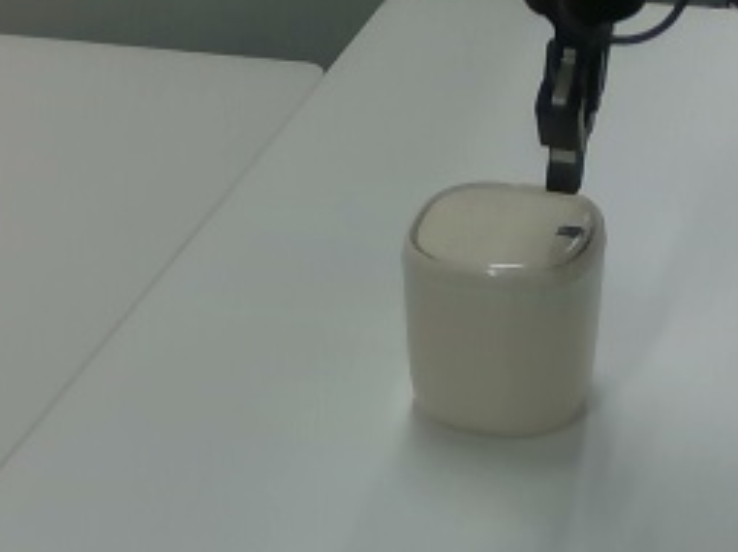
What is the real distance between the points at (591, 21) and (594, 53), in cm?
3.4
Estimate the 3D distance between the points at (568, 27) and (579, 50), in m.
0.02
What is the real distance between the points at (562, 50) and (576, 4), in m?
0.03
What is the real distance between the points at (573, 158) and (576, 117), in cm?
6.8
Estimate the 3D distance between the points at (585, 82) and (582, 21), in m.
0.04
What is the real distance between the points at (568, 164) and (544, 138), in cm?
3.8
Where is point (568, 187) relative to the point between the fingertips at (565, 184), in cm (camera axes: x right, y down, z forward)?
0.0, 0.4, -1.5
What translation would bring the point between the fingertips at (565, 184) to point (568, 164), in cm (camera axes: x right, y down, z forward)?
-0.2, -0.9, -2.6
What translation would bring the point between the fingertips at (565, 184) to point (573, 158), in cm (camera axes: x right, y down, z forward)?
0.1, -1.2, -3.0
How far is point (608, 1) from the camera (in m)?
1.05
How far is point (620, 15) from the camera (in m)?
1.05
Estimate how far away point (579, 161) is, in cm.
114.2
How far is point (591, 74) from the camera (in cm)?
109.1
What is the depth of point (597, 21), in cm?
105.3
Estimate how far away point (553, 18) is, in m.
1.06
